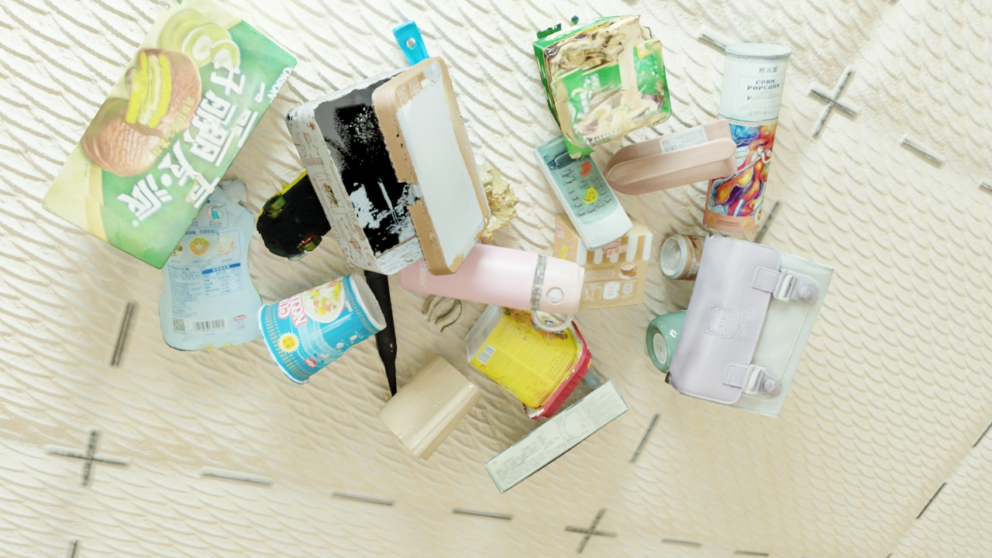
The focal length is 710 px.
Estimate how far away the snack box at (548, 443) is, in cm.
90.9
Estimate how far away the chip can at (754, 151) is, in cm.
84.0
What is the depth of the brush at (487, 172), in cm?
76.3
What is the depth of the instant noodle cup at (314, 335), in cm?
77.6
